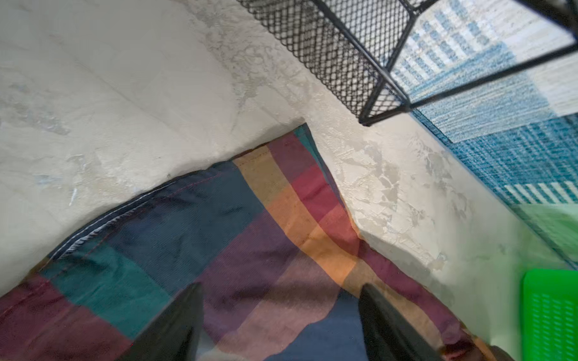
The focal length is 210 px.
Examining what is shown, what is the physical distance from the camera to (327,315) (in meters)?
0.220

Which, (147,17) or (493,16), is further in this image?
(493,16)

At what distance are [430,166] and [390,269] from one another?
15.7cm

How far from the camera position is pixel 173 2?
0.613 ft

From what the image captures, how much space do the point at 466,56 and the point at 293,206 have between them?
0.834 ft

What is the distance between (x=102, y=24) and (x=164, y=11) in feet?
0.166

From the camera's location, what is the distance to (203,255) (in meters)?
0.182

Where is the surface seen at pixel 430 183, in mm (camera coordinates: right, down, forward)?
(205, 4, 317)

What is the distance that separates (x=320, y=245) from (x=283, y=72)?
0.582ft

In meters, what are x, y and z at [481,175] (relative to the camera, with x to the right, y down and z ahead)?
(0.347, -0.009, 0.399)

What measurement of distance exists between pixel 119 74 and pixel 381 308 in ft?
0.755

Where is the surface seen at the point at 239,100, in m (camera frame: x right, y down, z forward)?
(-0.050, -0.074, 0.206)

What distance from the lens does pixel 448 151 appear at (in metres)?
0.376

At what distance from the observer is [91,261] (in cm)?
14.7

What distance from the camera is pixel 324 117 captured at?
0.812 feet

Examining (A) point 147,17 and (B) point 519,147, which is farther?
(B) point 519,147

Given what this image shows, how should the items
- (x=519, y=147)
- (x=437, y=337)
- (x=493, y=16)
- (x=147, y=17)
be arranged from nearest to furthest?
1. (x=147, y=17)
2. (x=493, y=16)
3. (x=437, y=337)
4. (x=519, y=147)

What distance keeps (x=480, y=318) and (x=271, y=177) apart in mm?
390

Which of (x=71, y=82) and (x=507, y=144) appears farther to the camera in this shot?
(x=507, y=144)

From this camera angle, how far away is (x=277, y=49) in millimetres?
228

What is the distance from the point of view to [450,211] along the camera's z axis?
1.088 ft

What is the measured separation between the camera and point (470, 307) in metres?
0.333

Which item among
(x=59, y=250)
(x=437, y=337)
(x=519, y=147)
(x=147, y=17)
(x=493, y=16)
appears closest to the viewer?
(x=59, y=250)
